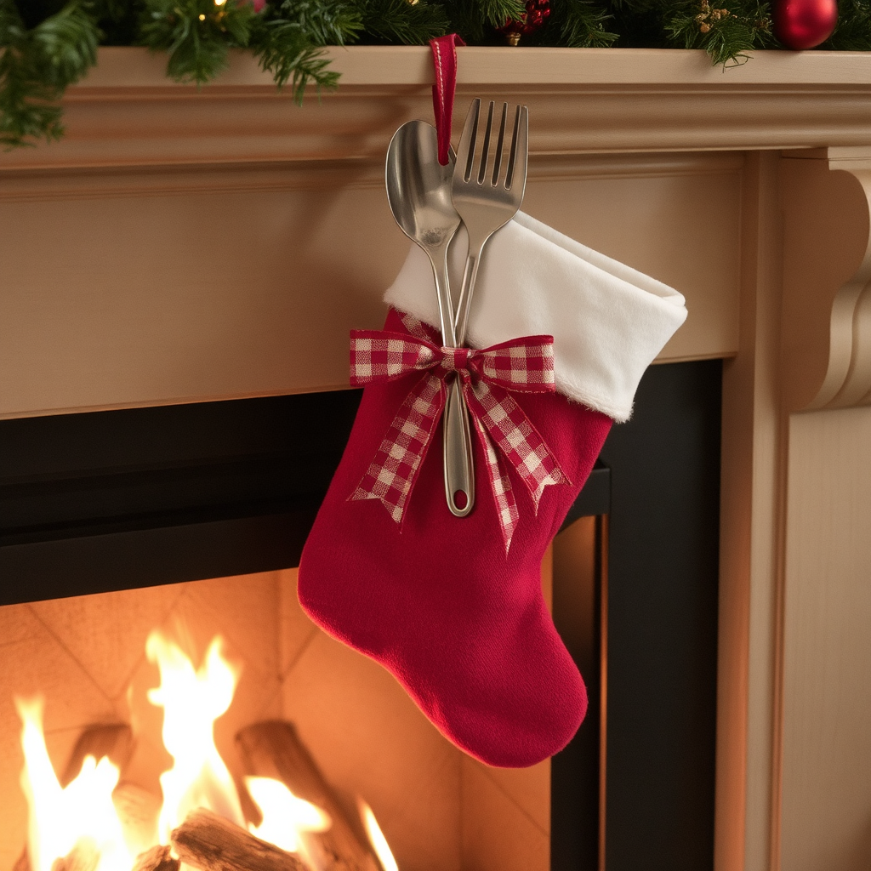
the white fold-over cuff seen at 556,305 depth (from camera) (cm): 68.5
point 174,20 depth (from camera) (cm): 59.8
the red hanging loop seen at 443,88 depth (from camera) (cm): 65.1
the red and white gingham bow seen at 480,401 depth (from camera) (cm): 69.3
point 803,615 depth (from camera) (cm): 85.5
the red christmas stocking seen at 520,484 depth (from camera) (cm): 70.5
